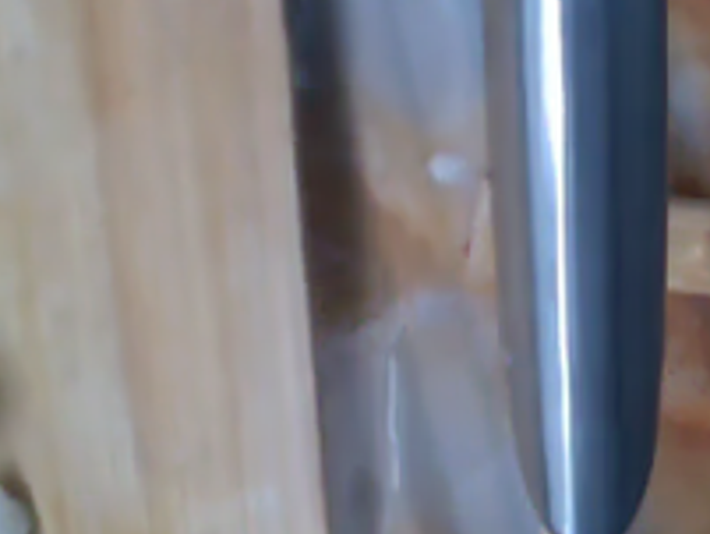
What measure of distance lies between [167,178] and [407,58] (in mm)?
61

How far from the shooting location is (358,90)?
365 millimetres

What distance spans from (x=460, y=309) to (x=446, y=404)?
0.02 meters

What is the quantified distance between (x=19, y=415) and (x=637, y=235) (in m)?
0.23

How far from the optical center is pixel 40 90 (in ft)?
1.11

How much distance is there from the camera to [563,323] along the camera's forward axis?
0.15m

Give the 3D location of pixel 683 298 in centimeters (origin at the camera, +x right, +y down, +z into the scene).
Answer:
(8.0, 0.8, 38.5)

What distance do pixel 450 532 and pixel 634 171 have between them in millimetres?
260

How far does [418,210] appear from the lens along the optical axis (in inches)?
14.69

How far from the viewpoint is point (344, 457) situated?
38.4 centimetres

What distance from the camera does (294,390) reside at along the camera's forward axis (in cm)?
36.0

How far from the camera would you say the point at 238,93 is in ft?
1.13

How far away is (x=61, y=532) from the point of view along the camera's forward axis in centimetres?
36.1

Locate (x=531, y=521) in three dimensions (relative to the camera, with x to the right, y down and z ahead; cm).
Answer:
(4.3, 6.3, 39.4)

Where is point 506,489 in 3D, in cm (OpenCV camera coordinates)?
(3.7, 5.5, 39.2)

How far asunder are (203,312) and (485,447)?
0.08 meters

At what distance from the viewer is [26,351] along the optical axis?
1.153 ft
